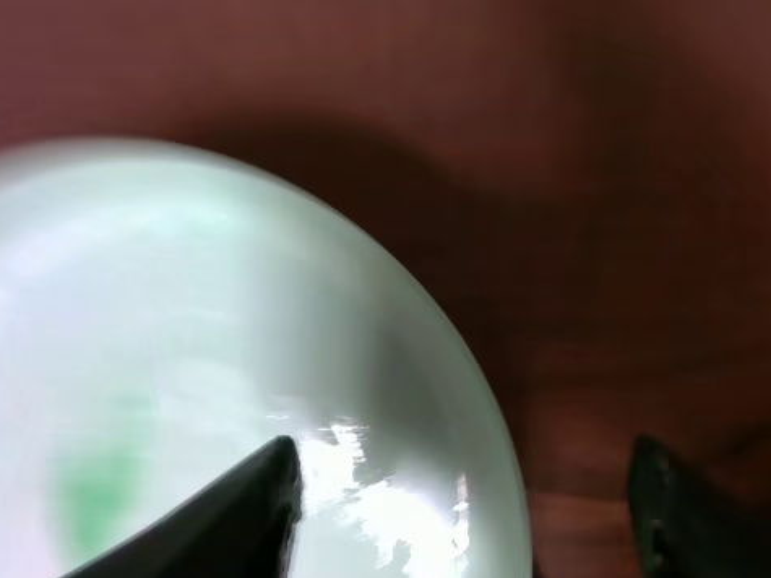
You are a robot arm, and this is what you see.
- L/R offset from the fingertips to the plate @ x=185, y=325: 77 millimeters to the left
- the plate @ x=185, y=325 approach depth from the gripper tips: 59 millimeters
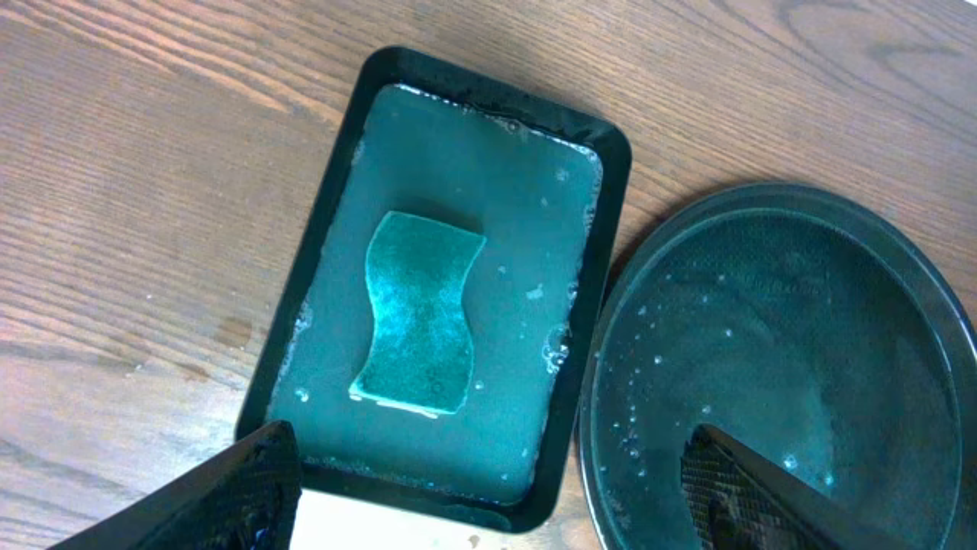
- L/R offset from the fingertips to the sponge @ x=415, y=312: 46 millimeters to the left
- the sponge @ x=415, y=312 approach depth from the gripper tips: 191 millimeters
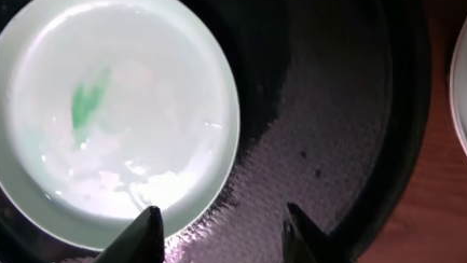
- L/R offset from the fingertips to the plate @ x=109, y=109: 78 millimeters to the left
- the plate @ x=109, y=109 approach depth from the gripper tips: 156 millimeters
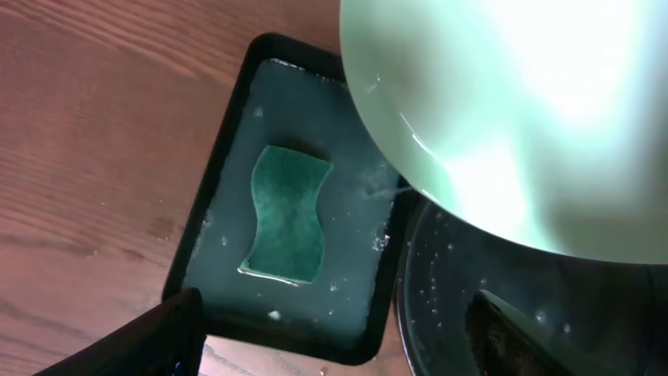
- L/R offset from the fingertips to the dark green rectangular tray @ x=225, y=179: 104 millimeters to the left
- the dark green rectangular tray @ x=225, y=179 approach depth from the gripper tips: 219 millimeters
